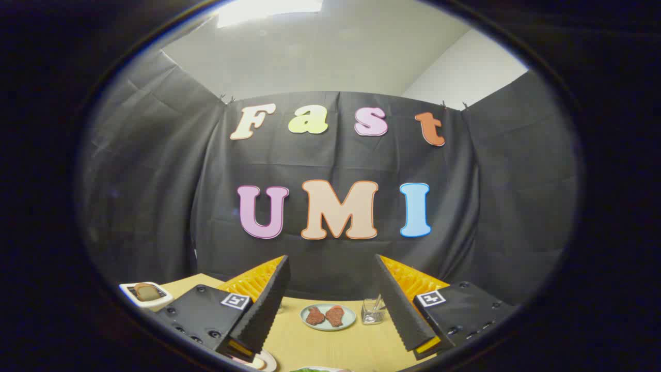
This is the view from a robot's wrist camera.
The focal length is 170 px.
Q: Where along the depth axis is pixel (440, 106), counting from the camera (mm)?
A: 922
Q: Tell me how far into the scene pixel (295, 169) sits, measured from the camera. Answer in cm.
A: 85.4
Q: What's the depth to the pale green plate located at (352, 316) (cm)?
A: 46.4
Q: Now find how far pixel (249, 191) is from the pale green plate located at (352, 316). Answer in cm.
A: 85.0
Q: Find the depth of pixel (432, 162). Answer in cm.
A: 82.4
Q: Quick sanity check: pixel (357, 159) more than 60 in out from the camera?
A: No.
